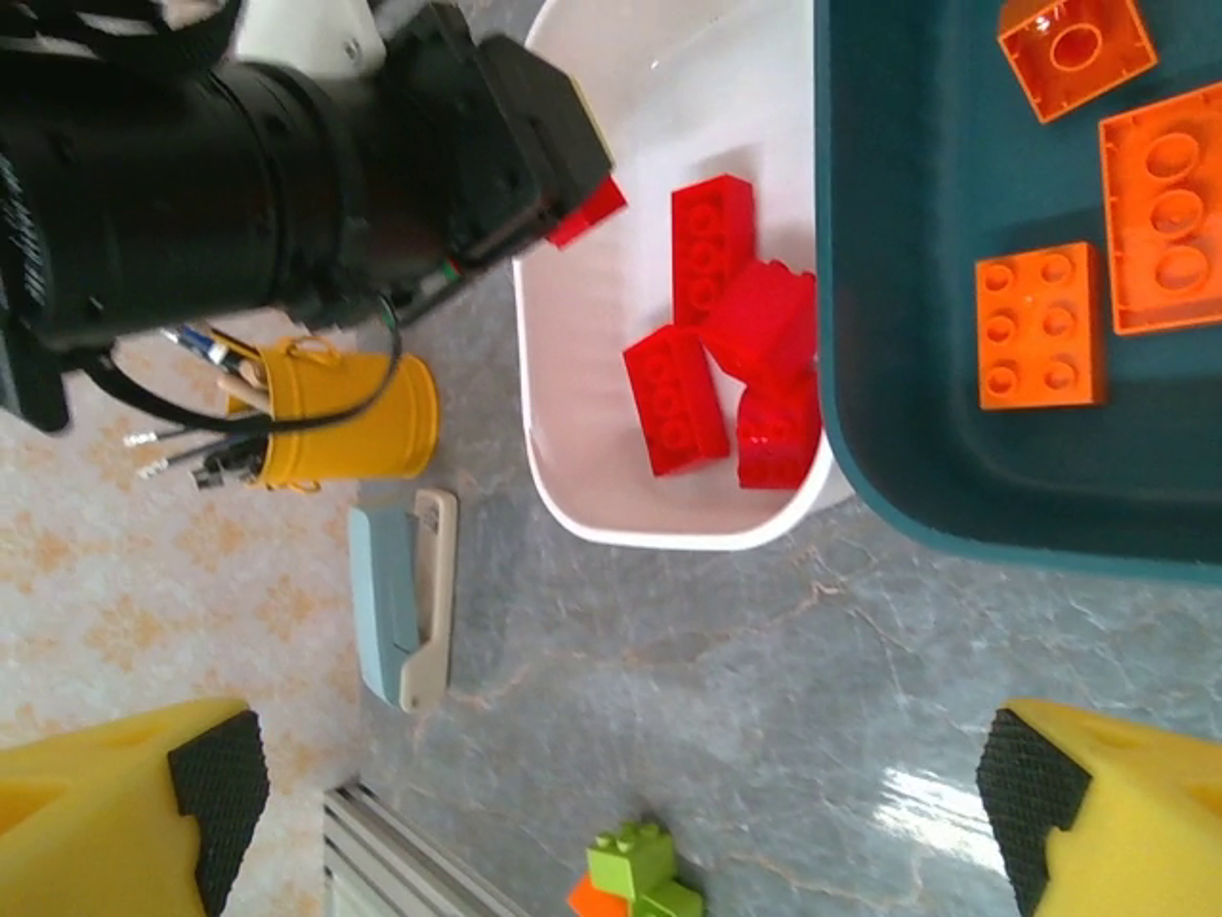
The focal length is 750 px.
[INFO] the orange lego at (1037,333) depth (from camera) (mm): 229
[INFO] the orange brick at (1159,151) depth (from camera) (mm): 210
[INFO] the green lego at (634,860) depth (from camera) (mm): 358
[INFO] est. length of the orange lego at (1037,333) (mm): 47
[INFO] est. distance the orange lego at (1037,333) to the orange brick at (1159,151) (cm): 6
